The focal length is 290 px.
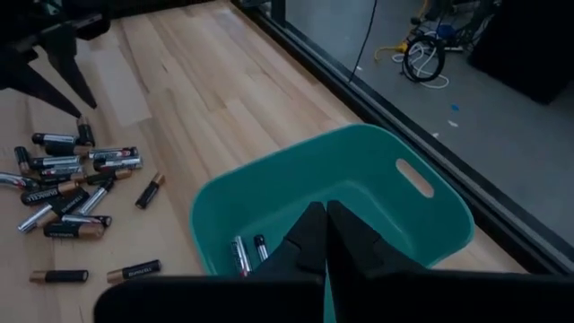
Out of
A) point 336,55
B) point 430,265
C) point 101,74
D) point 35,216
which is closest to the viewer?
point 430,265

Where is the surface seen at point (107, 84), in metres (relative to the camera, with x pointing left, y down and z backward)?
(0.268, -0.115, -0.427)

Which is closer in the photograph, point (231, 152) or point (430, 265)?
point (430, 265)

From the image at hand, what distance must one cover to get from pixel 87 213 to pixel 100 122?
0.465 feet

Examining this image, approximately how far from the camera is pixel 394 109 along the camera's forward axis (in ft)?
5.68

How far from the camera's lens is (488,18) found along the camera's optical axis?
215.5 cm

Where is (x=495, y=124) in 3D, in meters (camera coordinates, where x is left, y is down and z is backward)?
(-1.215, -0.228, -1.708)

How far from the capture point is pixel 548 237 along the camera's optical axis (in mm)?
1252

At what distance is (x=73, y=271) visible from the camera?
25.2 centimetres

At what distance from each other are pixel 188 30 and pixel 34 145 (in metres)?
0.32

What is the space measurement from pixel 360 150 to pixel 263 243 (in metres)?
0.14

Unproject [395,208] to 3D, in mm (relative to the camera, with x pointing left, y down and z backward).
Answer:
(-110, 47, -304)

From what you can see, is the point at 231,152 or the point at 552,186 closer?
the point at 231,152

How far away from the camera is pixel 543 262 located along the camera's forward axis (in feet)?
0.91

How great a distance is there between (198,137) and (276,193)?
0.480ft

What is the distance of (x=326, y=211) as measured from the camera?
0.311 feet

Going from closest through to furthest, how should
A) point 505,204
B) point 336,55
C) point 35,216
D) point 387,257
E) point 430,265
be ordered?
1. point 387,257
2. point 430,265
3. point 35,216
4. point 505,204
5. point 336,55

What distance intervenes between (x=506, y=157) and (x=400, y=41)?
1193 millimetres

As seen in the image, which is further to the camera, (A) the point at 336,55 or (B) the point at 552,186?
(A) the point at 336,55

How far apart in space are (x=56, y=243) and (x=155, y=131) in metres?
0.16

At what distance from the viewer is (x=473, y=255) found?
0.29 m

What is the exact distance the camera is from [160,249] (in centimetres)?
27.7

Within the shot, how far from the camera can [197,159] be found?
35.0 centimetres
